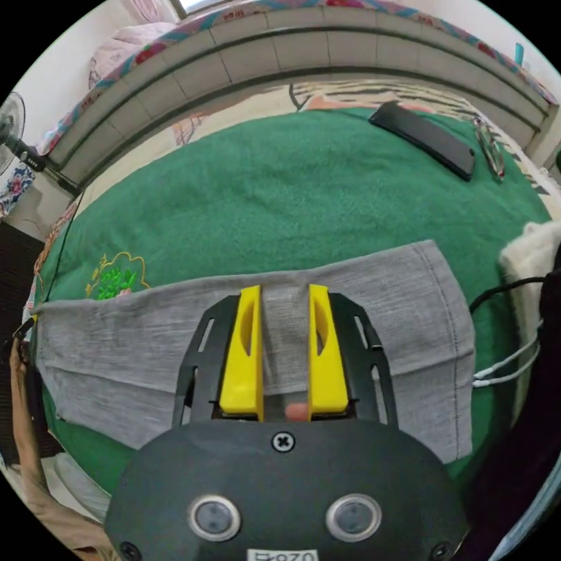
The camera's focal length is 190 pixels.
larger camera distance point 216,187 or point 297,207: Point 216,187
closer to viewer point 228,189 vs point 275,253: Point 275,253
point 207,248 range from camera: 0.24 m
point 256,219 camera depth: 0.23 m
viewer distance to point 339,163: 0.23 m
